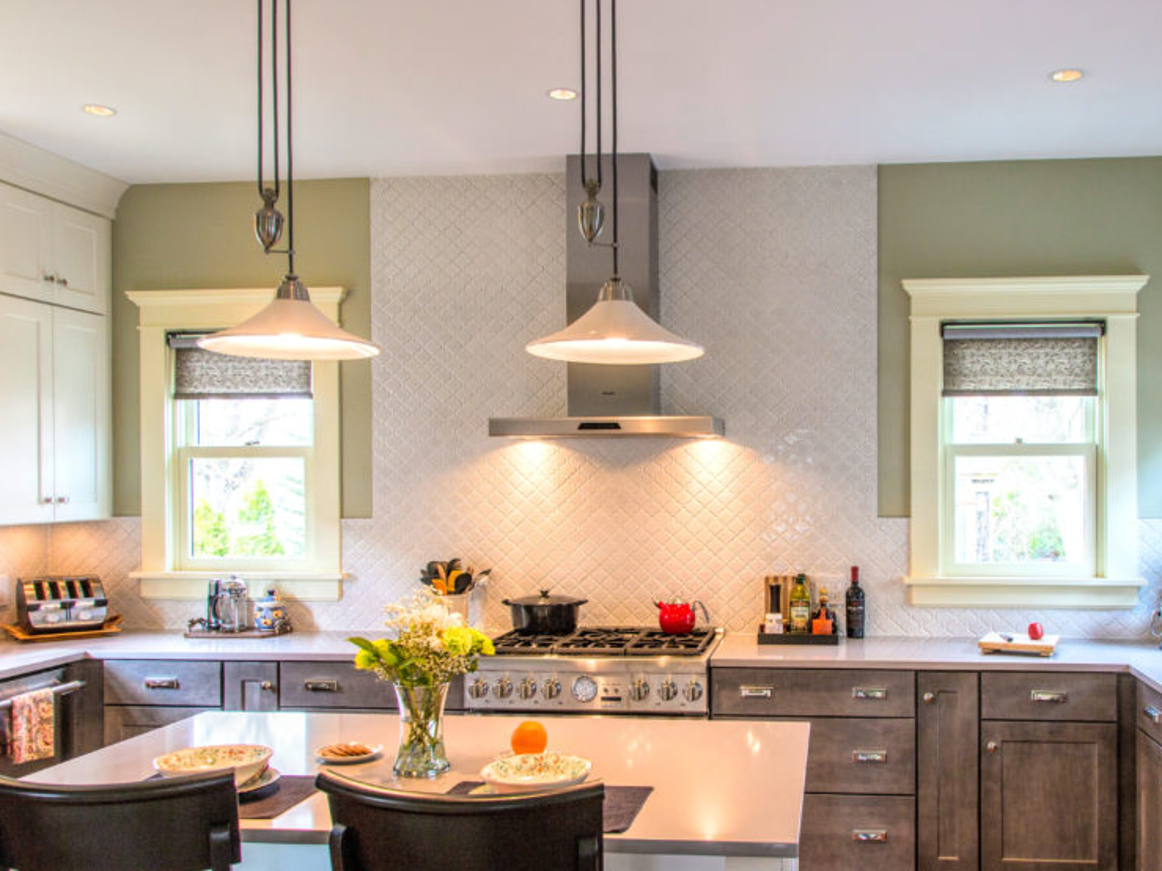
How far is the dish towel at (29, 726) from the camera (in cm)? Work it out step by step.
Endpoints: (32, 690), (32, 762)
Real span ≈ 26.6 cm
Apparent span = 762 − 690 = 72 px
Focal length ≈ 1010 px
Depth = focal length × real span / apparent span = 1010 × 26.6 / 72 = 373.1 cm
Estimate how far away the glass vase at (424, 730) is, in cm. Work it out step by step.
Endpoints: (421, 684), (420, 779)
Real span ≈ 21.4 cm
Apparent span = √((421 − 420)² + (779 − 684)²) = 95 px
Depth = focal length × real span / apparent span = 1010 × 21.4 / 95 = 227.5 cm
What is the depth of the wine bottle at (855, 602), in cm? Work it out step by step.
Endpoints: (855, 565), (855, 639)
Real span ≈ 31.9 cm
Apparent span = 639 − 565 = 74 px
Depth = focal length × real span / apparent span = 1010 × 31.9 / 74 = 435.4 cm
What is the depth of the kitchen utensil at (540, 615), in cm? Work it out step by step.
Endpoints: (504, 601), (586, 603)
Real span ≈ 34.9 cm
Apparent span = √((586 − 504)² + (603 − 601)²) = 82 px
Depth = focal length × real span / apparent span = 1010 × 34.9 / 82 = 429.9 cm
